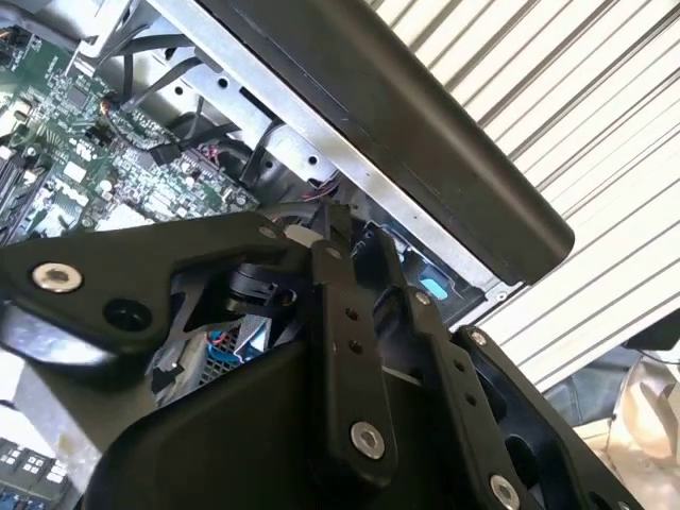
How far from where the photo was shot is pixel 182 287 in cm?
8.7

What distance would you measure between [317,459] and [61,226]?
360mm

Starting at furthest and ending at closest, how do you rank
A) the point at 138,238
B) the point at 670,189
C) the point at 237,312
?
the point at 670,189
the point at 237,312
the point at 138,238

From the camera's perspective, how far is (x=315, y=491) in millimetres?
61

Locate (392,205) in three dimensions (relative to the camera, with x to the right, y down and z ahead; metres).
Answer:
(0.023, -0.020, 0.176)

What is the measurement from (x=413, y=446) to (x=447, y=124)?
125 millimetres

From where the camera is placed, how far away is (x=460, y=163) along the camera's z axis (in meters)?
0.167

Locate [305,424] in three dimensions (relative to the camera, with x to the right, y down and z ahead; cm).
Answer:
(-0.6, 2.8, 7.0)

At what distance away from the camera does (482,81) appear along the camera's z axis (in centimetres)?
30.9

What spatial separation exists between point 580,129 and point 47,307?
37.0cm

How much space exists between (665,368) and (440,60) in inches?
28.01

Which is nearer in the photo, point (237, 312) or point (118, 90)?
point (237, 312)

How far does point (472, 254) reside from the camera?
189mm

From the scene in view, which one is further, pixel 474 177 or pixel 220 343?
pixel 220 343

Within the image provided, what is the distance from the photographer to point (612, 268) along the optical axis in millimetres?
391

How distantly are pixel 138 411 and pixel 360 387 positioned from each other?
36mm

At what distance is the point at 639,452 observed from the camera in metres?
0.680

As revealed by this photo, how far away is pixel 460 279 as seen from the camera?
0.692 ft

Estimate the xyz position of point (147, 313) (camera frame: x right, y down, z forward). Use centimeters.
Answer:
(-3.1, 1.0, 6.9)

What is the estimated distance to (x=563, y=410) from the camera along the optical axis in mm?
719

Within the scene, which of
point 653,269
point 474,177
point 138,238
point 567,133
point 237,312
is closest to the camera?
point 138,238

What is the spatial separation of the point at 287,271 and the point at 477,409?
0.053 m

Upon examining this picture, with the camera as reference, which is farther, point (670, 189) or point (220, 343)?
point (670, 189)
